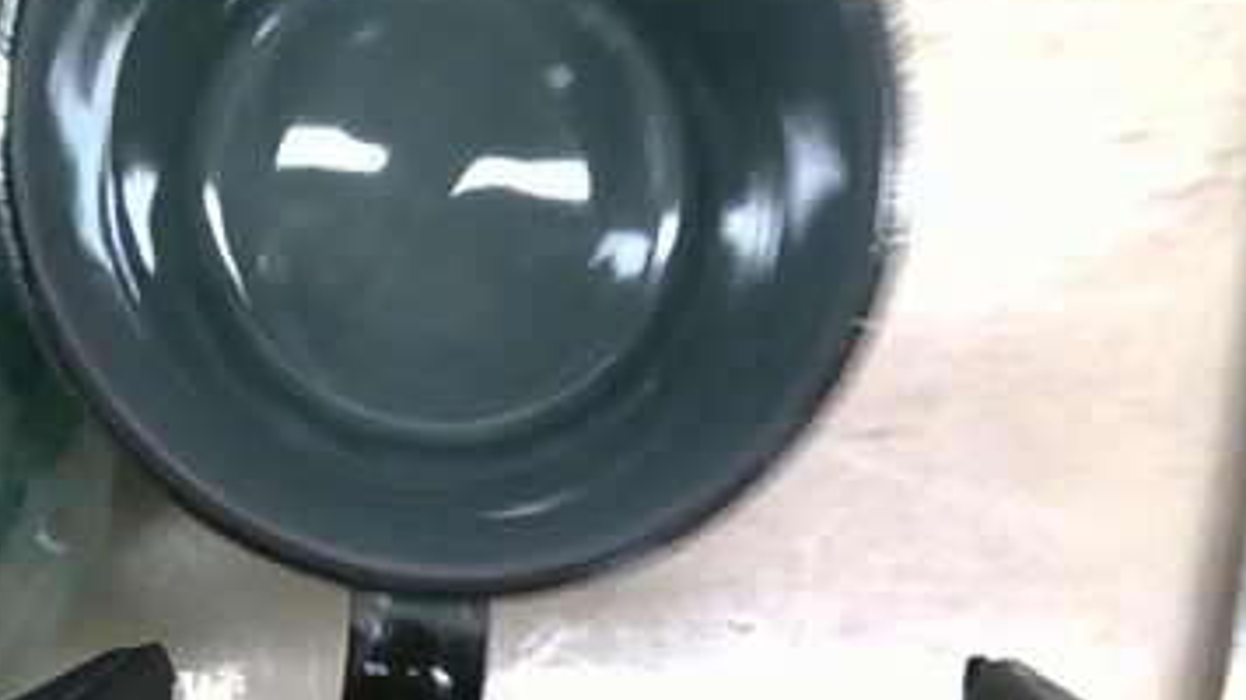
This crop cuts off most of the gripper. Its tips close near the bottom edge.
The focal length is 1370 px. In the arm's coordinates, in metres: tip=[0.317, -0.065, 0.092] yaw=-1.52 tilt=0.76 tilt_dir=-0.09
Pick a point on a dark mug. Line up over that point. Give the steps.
Dark mug: at (442, 64)
Going straight down, the gripper lands at: (517, 567)
Offset right in the image: about -0.012 m
Offset up in the image: about 0.078 m
Image right, in the arm's axes = (cos(yaw), sin(yaw)) = (cos(-1.52), sin(-1.52)) = (0.051, -0.999)
Image up, in the arm's axes = (-sin(yaw), cos(yaw)) = (0.999, 0.051)
Move = offset right * image right + offset up * image up = -0.012 * (0.051, -0.999) + 0.078 * (0.999, 0.051) = (0.077, 0.016) m
Target = tip + move = (0.317, -0.065) + (0.077, 0.016) = (0.394, -0.049) m
Distance to move = sqrt(0.077^2 + 0.016^2) = 0.079 m
Lined up already (within 0.02 m)? 0.079 >= 0.02, so no
